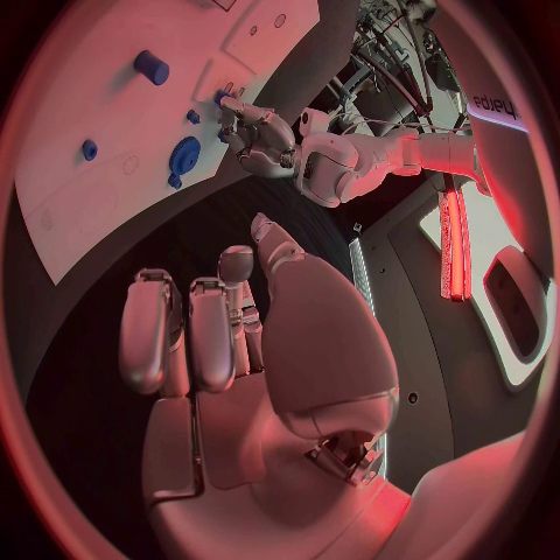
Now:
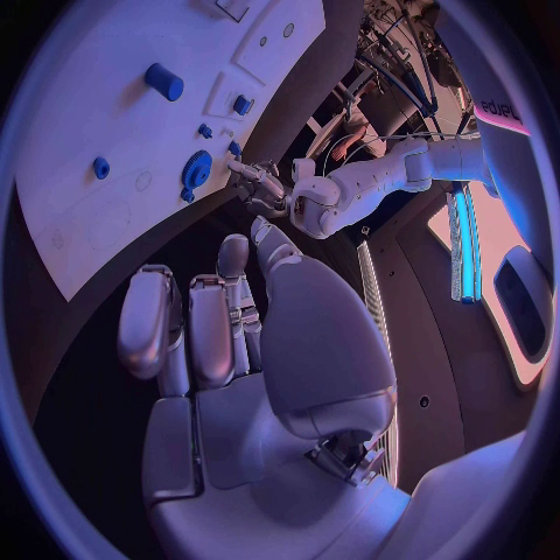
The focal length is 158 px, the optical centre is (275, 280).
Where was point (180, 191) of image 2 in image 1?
[167, 177]
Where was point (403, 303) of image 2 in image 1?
[393, 301]
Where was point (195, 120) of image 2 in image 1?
[183, 106]
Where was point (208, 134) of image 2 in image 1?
[196, 120]
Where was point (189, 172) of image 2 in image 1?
[177, 157]
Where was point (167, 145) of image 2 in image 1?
[154, 129]
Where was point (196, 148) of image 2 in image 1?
[184, 134]
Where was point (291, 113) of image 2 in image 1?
[283, 104]
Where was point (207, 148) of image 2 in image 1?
[195, 134]
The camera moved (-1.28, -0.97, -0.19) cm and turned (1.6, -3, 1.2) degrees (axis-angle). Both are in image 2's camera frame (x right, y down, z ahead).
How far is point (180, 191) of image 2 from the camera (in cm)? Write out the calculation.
Same point in image 1: (167, 177)
Lens distortion: too large to triangulate
Depth ≈ 23.8 cm
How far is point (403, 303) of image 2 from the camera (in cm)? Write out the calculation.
Same point in image 1: (393, 301)
Lens distortion: too large to triangulate
Depth ≈ 147.6 cm
